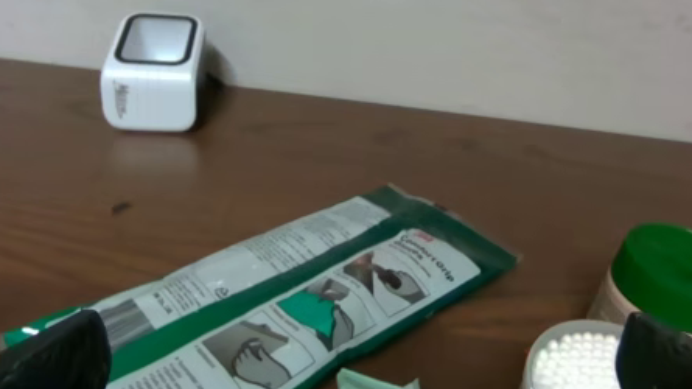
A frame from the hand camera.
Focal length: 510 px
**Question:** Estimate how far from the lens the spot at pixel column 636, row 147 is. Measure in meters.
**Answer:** 0.574 meters

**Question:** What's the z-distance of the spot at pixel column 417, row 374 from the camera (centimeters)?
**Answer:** 29.3 centimeters

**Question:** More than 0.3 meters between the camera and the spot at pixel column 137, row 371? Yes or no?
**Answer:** no

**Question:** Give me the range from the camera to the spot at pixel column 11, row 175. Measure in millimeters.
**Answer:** 423 millimeters

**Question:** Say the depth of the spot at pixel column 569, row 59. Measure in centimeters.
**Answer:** 56.0 centimeters

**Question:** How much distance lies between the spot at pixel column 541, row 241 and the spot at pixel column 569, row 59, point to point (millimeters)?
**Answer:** 261 millimeters

